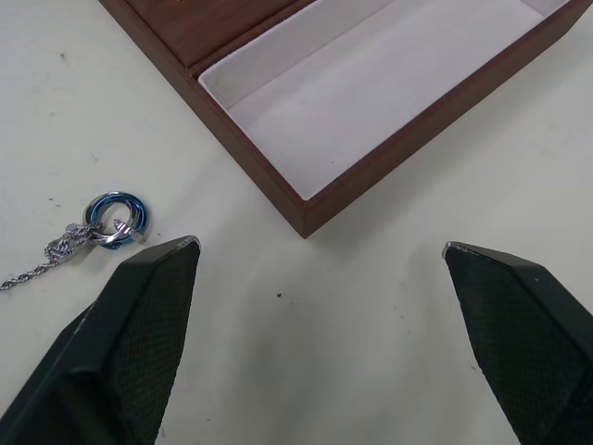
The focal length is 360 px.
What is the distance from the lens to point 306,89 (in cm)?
14.9

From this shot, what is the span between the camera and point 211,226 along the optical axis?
13.4 cm

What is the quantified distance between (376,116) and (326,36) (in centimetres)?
4.1

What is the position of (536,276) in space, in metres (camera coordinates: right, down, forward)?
(0.049, 0.011, 0.072)

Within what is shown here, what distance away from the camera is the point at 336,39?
0.157 m

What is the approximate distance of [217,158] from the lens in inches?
5.68

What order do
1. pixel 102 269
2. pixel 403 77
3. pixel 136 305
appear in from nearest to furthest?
pixel 136 305
pixel 102 269
pixel 403 77

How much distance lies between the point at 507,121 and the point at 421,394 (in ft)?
0.370

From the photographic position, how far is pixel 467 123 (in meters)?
0.148

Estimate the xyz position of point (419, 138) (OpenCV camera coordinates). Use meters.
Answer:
(0.045, -0.029, 0.129)

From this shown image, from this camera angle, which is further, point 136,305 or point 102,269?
point 102,269

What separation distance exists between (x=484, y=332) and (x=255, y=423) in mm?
72

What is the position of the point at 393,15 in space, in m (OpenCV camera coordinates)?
(0.044, -0.092, 0.160)

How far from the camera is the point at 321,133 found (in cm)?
14.2

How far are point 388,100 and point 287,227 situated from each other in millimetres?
67

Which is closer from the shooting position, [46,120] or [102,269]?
[102,269]

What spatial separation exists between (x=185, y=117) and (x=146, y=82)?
0.027 m

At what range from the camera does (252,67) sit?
0.137 meters

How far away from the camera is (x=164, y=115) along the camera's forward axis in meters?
0.152

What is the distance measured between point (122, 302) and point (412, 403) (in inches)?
3.56

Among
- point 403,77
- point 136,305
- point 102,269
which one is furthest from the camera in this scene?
point 403,77

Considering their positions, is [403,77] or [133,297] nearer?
[133,297]

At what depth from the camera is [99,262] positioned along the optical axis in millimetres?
131
